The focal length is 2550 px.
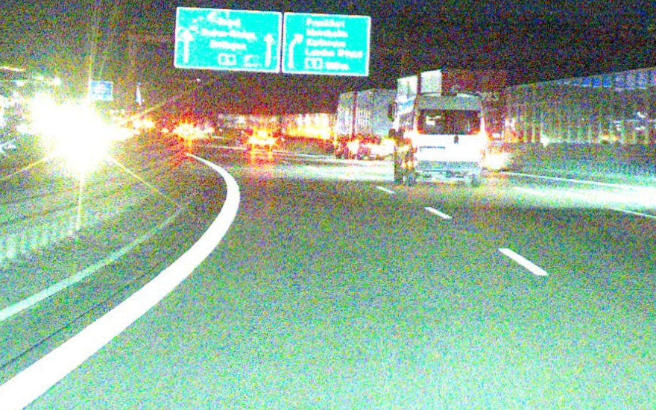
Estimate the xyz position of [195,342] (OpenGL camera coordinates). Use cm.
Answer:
(-95, -98, -1839)

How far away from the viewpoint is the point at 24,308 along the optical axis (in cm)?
2075

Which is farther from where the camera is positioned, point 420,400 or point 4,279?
point 4,279

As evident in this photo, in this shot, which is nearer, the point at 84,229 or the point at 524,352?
the point at 524,352

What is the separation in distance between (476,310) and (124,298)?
339 centimetres

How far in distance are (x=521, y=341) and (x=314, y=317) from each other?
278 centimetres

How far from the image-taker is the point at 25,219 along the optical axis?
24.2 metres

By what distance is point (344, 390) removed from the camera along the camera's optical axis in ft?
49.4

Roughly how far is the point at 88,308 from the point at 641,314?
4699 mm

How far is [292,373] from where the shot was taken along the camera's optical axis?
52.9 feet

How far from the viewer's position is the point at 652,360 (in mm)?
16919

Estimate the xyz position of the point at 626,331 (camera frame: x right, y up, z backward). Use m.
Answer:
(2.27, -0.95, -19.34)

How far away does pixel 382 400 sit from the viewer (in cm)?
1454

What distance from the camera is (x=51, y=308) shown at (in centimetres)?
2162

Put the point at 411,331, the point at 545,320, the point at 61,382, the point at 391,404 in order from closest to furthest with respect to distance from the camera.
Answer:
1. the point at 391,404
2. the point at 61,382
3. the point at 411,331
4. the point at 545,320

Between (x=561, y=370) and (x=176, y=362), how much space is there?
2546 mm

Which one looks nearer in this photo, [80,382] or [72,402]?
[72,402]

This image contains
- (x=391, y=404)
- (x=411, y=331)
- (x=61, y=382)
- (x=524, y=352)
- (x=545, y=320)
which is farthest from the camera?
(x=545, y=320)

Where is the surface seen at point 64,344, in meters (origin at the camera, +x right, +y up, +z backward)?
(-1.87, -0.98, -18.34)

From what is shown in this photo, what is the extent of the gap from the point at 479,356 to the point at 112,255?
39.6 ft

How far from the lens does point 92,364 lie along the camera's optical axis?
663 inches

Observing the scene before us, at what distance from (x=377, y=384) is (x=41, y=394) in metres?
2.06

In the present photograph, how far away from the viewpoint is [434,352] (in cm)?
1771
